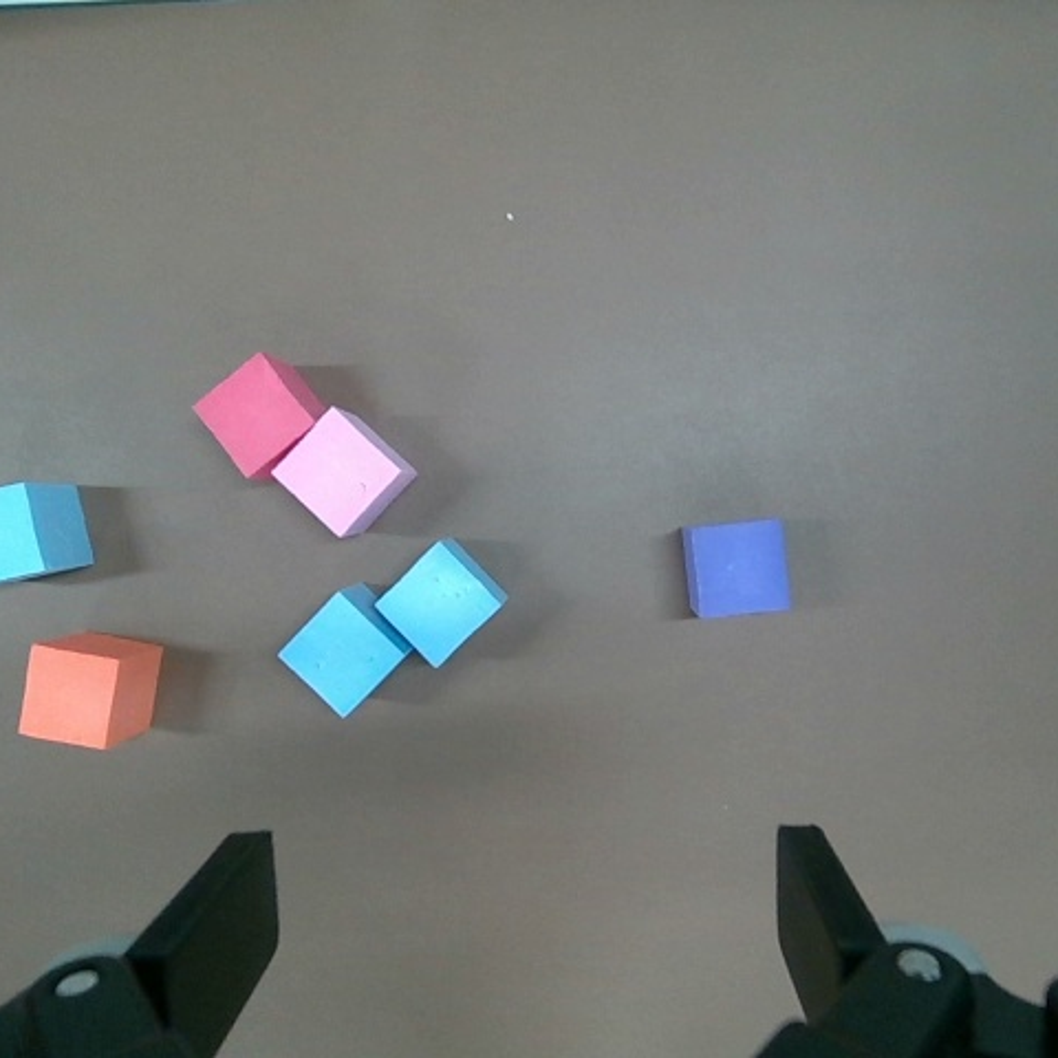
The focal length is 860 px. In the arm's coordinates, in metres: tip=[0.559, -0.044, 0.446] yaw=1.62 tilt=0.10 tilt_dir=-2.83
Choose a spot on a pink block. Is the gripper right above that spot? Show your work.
Pink block: pixel (344, 472)
Going straight down, the gripper lands at: (579, 602)
Gap right in the picture ≈ -0.149 m
Gap up in the picture ≈ 0.092 m
Picture right, in the arm's axes = (cos(yaw), sin(yaw)) = (cos(1.62), sin(1.62)) = (-0.049, 0.999)
Picture up, in the arm's axes = (-sin(yaw), cos(yaw)) = (-0.999, -0.049)
Move = gap right × picture right + gap up × picture up = -0.149 × (-0.049, 0.999) + 0.092 × (-0.999, -0.049) = (-0.085, -0.153) m
Goal = tip + move = (0.559, -0.044) + (-0.085, -0.153) = (0.474, -0.197) m
Distance to move = √((-0.085)² + (-0.153)²) = 0.175 m
Lined up (within 0.02 m)? 0.175 ≥ 0.02, so no
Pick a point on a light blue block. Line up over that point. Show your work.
Light blue block: pixel (344, 651)
Going straight down, the gripper lands at: (579, 602)
Gap right in the picture ≈ -0.152 m
Gap up in the picture ≈ -0.024 m
Picture right, in the arm's axes = (cos(yaw), sin(yaw)) = (cos(1.62), sin(1.62)) = (-0.049, 0.999)
Picture up, in the arm's axes = (-sin(yaw), cos(yaw)) = (-0.999, -0.049)
Move = gap right × picture right + gap up × picture up = -0.152 × (-0.049, 0.999) + (-0.024) × (-0.999, -0.049) = (0.031, -0.151) m
Goal = tip + move = (0.559, -0.044) + (0.031, -0.151) = (0.590, -0.195) m
Distance to move = √(0.031² + (-0.151)²) = 0.154 m
Lined up to begin with (within 0.02 m)? 0.154 ≥ 0.02, so no
